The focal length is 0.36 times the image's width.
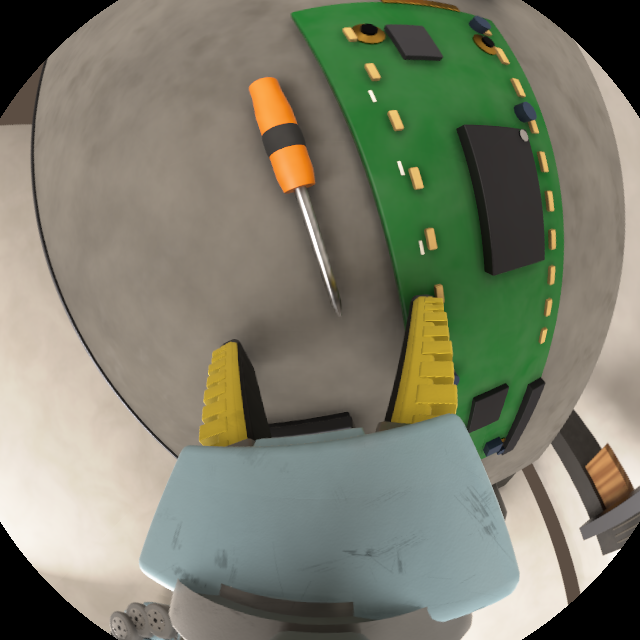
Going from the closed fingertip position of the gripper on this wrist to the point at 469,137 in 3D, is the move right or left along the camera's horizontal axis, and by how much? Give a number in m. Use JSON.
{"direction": "right", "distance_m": 0.075}

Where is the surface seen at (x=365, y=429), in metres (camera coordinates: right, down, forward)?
(0.043, 0.103, 0.195)

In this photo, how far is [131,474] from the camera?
1117mm

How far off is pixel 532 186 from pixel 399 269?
0.362 ft

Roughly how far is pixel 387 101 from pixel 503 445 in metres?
0.395

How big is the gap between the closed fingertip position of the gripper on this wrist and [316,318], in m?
0.014

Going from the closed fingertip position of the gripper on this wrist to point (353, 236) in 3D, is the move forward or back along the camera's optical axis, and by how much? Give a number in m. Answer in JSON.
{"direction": "back", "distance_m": 0.020}

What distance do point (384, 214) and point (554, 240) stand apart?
0.140 meters

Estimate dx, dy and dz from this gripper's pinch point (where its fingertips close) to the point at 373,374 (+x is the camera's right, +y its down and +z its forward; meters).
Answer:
(0.036, 0.029, 0.024)

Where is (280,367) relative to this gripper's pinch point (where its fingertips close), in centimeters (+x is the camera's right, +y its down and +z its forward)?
(-3.3, 2.4, 2.3)

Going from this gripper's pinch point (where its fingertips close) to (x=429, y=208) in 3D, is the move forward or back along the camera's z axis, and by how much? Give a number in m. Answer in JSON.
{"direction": "back", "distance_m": 0.037}

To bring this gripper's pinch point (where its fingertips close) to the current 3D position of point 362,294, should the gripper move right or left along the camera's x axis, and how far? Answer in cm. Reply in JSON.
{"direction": "right", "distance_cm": 2.2}

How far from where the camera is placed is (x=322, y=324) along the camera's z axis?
0.146 metres

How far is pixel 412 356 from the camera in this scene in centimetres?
8.1

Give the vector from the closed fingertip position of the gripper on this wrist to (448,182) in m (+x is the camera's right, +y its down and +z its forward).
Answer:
(0.067, -0.087, -0.045)

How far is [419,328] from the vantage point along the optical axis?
95mm

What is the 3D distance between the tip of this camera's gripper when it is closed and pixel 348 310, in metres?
0.022

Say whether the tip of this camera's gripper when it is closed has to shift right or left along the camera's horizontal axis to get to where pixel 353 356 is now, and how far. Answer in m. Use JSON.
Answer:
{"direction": "right", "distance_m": 0.020}

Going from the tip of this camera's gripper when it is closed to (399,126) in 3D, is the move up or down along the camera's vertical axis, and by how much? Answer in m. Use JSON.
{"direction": "up", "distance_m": 0.108}

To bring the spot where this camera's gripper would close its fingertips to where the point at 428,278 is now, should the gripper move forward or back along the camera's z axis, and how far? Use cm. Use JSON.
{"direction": "back", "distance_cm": 1.9}
